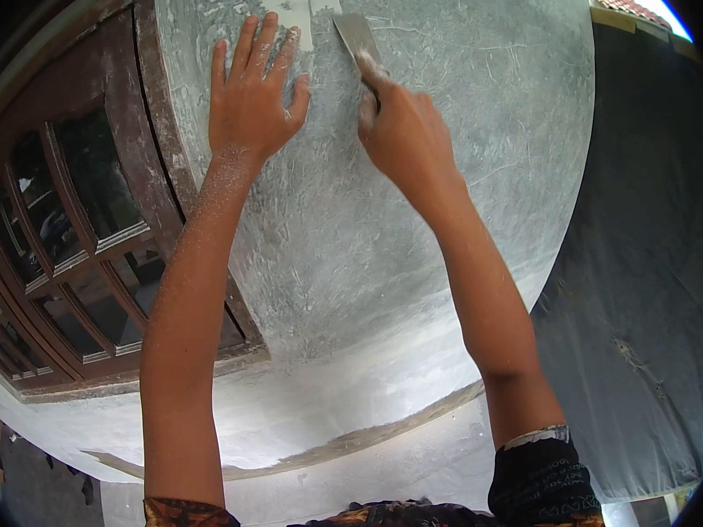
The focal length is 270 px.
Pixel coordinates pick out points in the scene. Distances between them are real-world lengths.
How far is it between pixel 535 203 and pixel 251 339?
0.693 metres

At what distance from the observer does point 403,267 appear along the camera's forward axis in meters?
0.475

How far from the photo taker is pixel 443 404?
1.210m

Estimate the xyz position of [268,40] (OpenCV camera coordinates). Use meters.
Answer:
(-0.079, -0.221, 0.188)

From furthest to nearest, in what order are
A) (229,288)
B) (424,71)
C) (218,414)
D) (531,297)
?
(531,297), (218,414), (229,288), (424,71)

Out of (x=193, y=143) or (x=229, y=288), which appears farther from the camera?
(x=229, y=288)

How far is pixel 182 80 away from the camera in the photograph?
195 mm

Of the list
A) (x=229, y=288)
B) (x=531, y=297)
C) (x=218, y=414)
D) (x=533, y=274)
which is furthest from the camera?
(x=531, y=297)

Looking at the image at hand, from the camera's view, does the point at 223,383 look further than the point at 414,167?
Yes

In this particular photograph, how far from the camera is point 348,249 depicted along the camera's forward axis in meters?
0.410

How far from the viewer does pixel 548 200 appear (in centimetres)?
52.9

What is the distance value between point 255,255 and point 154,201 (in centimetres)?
16.8

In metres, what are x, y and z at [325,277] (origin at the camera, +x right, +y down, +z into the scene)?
(-0.042, 0.021, 0.425)

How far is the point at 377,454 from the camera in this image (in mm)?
1240

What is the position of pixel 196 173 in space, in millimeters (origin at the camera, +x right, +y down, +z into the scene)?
(-180, -107, 265)

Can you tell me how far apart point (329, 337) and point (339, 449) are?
0.985 metres

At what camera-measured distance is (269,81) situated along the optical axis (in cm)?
20.9

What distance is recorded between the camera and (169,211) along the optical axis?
302mm

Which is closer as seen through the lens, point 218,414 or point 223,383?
point 223,383

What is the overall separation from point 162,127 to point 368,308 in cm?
45.0

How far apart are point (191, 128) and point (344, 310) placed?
38.2cm

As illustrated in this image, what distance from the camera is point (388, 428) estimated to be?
1117 mm

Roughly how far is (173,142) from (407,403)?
109.5 centimetres
